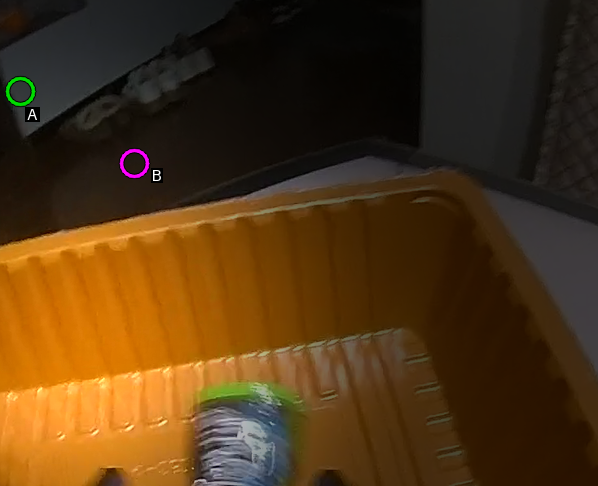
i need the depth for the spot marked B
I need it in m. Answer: 1.87
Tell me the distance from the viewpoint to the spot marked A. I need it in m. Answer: 1.84
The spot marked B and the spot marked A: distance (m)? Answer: 0.48
